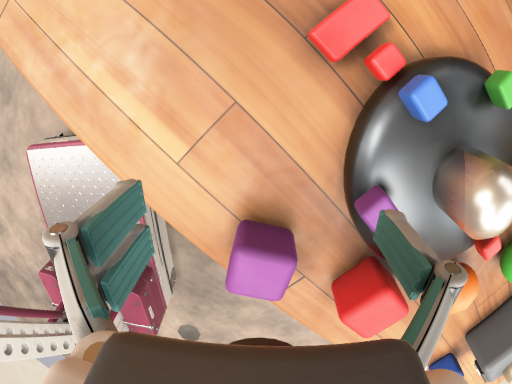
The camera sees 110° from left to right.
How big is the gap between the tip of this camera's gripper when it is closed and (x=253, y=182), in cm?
8.8

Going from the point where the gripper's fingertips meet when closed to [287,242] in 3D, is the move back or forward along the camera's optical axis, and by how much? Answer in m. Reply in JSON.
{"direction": "forward", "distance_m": 0.074}

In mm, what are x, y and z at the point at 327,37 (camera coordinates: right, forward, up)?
(47, 151, 102)

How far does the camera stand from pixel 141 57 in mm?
176

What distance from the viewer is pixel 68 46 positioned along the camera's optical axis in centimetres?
16.9

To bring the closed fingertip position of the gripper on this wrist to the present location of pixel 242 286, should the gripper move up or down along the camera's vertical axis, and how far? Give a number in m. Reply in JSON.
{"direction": "down", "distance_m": 0.058}

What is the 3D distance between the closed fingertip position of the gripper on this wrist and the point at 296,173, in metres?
0.090

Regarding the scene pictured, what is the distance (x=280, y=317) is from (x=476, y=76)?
147.8 centimetres

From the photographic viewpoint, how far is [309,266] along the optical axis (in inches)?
9.85

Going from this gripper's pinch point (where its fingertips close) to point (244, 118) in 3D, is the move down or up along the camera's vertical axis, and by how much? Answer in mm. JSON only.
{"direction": "up", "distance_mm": 71}

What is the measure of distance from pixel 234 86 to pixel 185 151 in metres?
0.065

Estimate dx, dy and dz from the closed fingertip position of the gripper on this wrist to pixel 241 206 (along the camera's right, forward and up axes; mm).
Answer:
(-15, 94, 3)

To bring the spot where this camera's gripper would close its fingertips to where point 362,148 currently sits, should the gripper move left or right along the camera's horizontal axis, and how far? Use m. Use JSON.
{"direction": "right", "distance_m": 0.073}

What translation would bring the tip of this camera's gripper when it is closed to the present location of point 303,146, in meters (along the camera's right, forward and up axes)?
(0.034, 0.071, 0.051)

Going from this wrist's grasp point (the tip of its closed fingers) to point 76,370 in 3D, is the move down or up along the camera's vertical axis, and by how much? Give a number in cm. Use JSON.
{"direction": "down", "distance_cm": 1.6}

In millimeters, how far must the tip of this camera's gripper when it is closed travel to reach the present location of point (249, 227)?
83

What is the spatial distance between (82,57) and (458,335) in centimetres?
62.8

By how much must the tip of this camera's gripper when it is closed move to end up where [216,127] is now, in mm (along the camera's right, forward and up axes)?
(-33, 67, 65)

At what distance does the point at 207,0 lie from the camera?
0.519 ft

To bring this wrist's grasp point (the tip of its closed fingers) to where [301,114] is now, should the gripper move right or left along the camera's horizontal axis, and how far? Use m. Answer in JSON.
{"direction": "right", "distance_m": 0.031}
